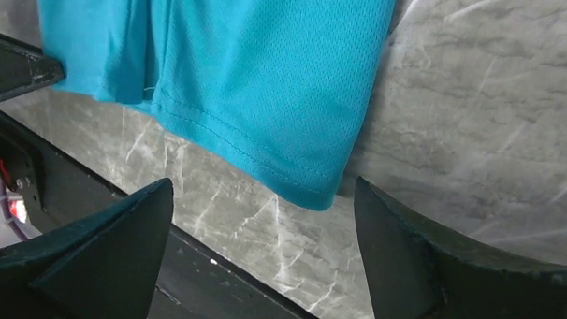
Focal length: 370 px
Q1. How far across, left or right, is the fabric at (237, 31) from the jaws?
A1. left by 0.012 m

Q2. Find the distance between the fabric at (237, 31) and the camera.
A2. 0.165 m

